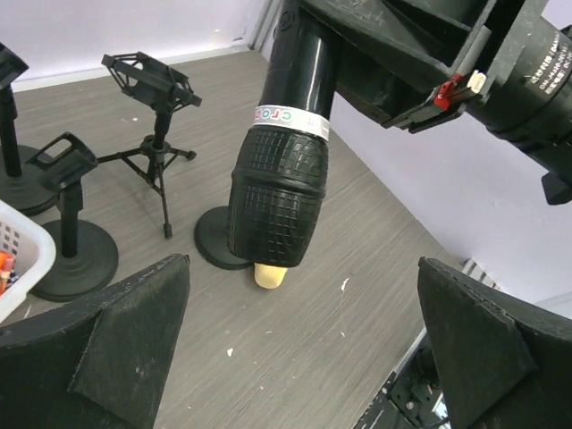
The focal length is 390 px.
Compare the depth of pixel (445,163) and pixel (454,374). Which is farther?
pixel (445,163)
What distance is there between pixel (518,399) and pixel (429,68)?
128 millimeters
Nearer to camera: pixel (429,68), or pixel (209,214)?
pixel (429,68)
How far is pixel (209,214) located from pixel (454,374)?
534 millimeters
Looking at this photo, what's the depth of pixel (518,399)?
75 millimeters
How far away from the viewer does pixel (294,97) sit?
167 millimeters
